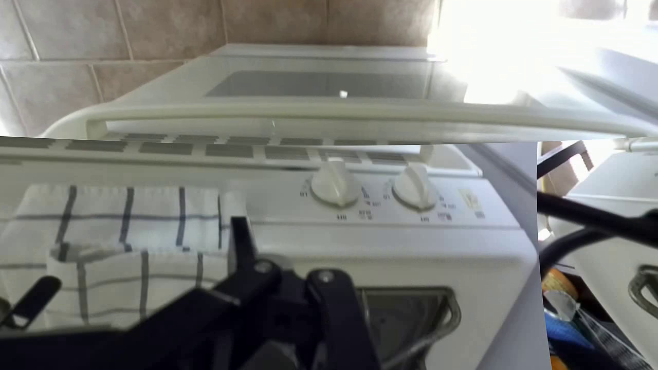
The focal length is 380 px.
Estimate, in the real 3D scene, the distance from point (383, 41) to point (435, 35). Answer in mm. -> 117
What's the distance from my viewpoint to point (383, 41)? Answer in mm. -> 867
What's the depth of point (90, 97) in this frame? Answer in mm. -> 1001
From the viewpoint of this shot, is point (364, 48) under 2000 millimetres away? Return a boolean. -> true
